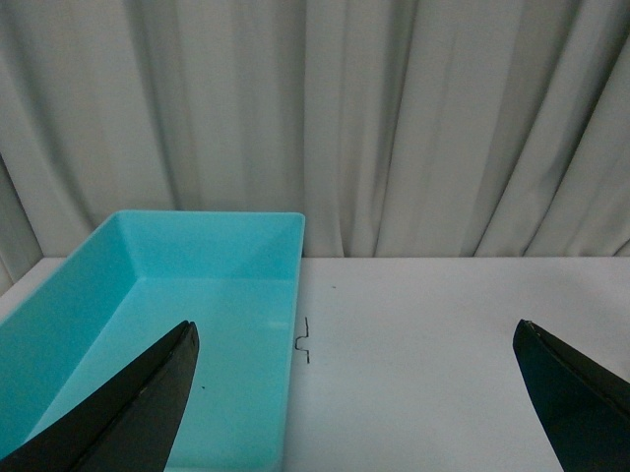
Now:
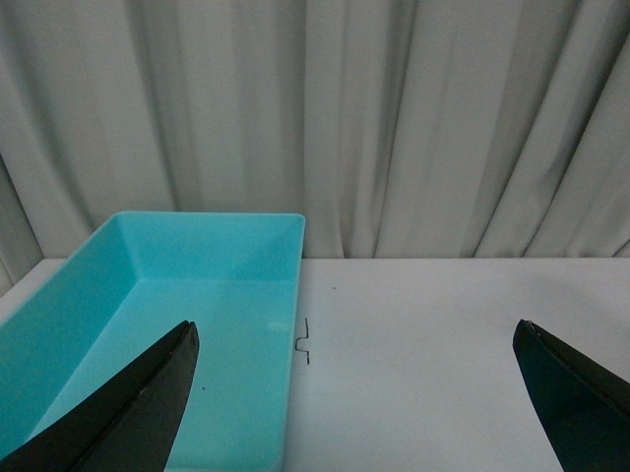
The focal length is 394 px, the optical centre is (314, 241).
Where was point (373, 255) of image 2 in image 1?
[373, 254]
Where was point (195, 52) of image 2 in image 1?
[195, 51]
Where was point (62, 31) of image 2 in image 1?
[61, 30]
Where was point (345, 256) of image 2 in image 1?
[345, 255]
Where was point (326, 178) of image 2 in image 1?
[326, 177]
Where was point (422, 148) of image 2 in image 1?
[423, 148]
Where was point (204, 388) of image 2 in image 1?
[203, 388]
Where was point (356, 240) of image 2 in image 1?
[357, 239]
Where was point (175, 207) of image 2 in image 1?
[175, 206]
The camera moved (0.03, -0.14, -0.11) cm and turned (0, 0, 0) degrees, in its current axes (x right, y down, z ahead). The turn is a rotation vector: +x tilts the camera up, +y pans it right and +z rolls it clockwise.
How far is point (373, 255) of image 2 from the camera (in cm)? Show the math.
In image 1: (373, 254)
Lens distortion: small
Corrected for the turn = (373, 254) rotated by (0, 0, 0) degrees = (373, 254)
Disparity in y = 254 − 255 = -1 px, too small to triangulate
Estimated depth ≈ 60.8 cm
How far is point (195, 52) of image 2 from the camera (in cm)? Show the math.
In image 1: (195, 51)
Lens distortion: small
Corrected for the turn = (195, 51) rotated by (0, 0, 0) degrees = (195, 51)
Disparity in y = 51 − 52 = -1 px, too small to triangulate
Estimated depth ≈ 42.0 cm
